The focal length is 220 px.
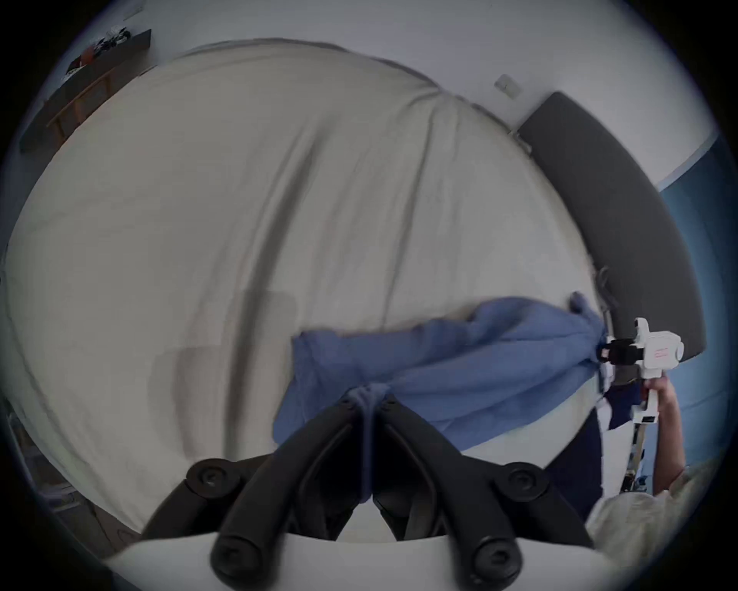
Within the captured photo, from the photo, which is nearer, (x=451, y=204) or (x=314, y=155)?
(x=314, y=155)

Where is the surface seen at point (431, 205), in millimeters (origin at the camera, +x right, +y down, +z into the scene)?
(83, -122, 270)

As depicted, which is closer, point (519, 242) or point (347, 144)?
point (347, 144)

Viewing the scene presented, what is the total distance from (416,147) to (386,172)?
0.414 feet

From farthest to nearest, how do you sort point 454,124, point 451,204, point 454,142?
1. point 454,124
2. point 454,142
3. point 451,204

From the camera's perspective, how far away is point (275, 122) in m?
0.233

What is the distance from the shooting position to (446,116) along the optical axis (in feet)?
1.580

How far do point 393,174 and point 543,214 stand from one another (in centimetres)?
52.4

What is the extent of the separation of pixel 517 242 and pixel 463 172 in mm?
165

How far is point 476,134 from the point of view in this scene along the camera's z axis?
51.7cm

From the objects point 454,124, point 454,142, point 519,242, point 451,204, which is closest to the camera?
point 451,204

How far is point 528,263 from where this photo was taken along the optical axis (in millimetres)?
325

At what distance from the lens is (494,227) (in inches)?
12.42

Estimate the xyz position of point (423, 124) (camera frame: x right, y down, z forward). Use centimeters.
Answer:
(12.1, -38.1, 37.9)

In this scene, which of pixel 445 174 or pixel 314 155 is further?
pixel 445 174

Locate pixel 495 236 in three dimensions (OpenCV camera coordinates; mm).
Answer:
(202, -96, 306)

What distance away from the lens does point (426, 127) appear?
1.242ft

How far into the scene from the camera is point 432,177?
29.8cm

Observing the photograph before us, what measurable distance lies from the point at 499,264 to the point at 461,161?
0.807ft

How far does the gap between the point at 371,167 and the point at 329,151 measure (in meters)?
0.060

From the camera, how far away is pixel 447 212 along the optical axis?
0.278 m

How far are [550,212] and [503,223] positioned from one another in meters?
0.429

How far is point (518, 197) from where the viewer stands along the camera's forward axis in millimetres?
426
